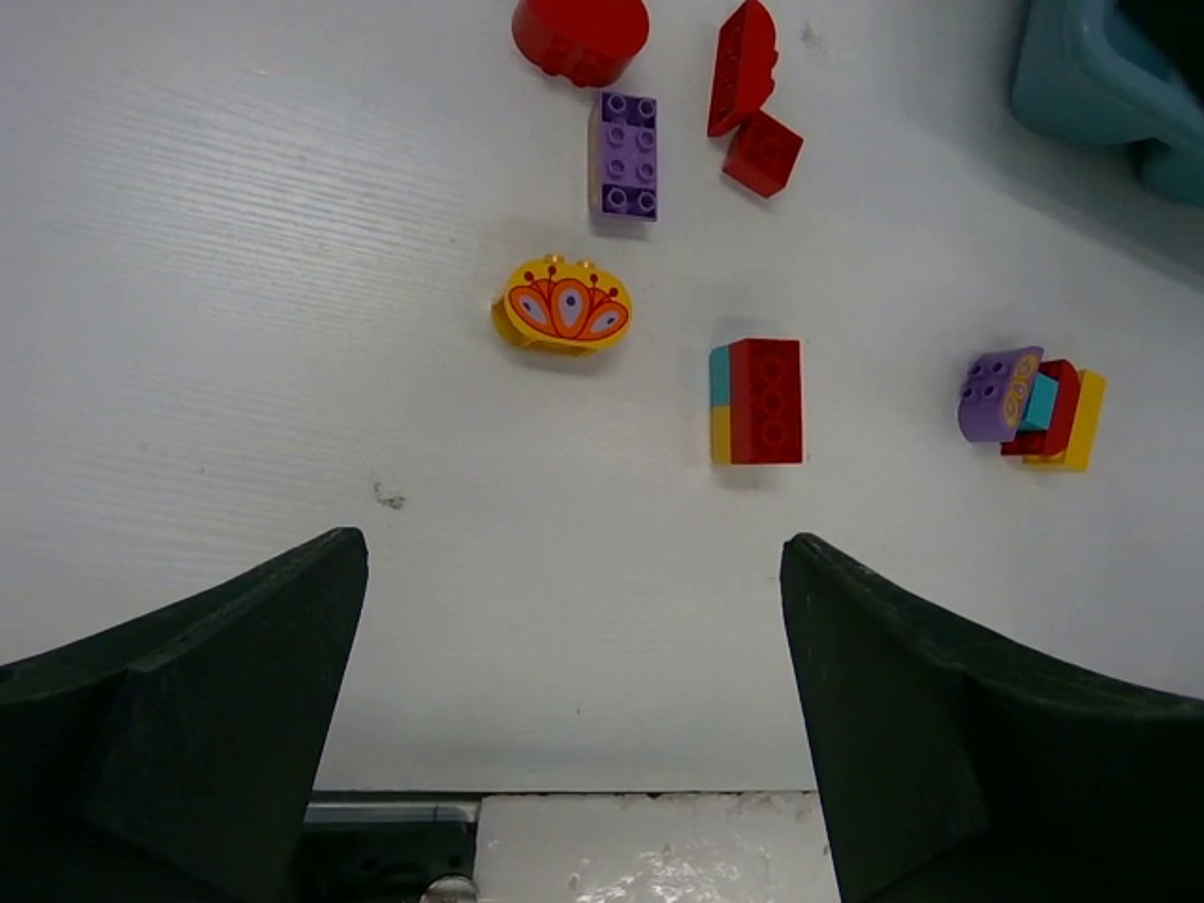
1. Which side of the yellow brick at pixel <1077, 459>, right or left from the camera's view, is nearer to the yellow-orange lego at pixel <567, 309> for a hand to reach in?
left
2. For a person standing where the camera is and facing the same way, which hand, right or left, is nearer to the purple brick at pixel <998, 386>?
right
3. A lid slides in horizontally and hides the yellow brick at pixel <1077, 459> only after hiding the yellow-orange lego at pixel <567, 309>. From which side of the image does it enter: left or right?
left
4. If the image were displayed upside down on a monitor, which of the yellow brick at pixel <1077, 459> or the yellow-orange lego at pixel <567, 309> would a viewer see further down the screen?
the yellow-orange lego
